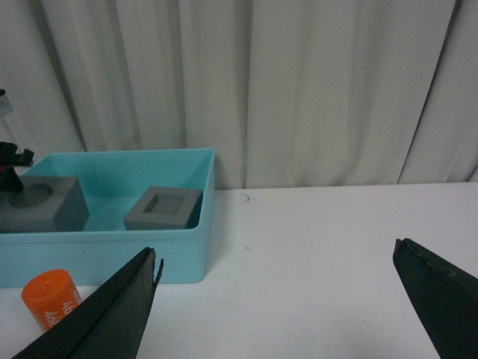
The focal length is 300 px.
sideways move needed to align with the square-recess cube @ (165, 207) in inches? Digits only. Count right as positive. -> -4.8
Give the distance from the end effector fingertips to the box @ (24, 254). Use inches. Digits only. -> 15.8
how much further forward from the fingertips to the square-recess cube @ (165, 207)
Use inches. Digits only. -> 11.8
